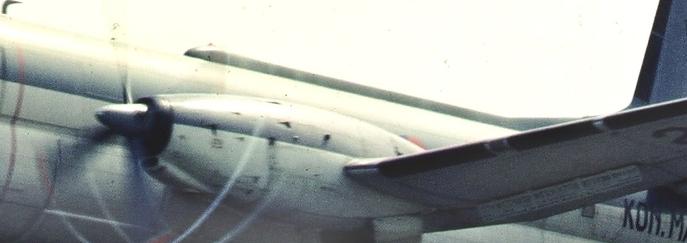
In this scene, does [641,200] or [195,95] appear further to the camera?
[641,200]

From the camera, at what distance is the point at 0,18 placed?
2001 cm

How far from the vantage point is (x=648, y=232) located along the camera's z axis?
2727 cm

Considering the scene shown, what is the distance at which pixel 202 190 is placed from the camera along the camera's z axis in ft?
66.3

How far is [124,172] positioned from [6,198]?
167 centimetres

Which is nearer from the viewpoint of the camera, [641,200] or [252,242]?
[252,242]

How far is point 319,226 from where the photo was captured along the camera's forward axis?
2164cm

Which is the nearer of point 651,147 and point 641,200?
point 651,147

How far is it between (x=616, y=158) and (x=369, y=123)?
378 cm

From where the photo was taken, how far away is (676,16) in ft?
102

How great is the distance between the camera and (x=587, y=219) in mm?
26106

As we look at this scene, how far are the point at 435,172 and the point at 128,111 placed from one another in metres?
4.64

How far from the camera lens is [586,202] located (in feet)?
75.2

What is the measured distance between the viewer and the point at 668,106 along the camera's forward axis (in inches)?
770

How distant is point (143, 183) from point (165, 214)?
529mm

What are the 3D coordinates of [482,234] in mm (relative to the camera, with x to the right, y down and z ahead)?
(2225, 1815, 24379)

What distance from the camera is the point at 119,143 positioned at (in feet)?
66.9

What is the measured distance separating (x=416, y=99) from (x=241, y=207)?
15.9 ft

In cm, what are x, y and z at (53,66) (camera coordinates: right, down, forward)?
(-376, -71, 1987)

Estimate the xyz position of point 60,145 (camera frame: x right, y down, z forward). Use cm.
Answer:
(-367, 31, 1988)

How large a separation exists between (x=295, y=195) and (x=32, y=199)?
11.7 feet
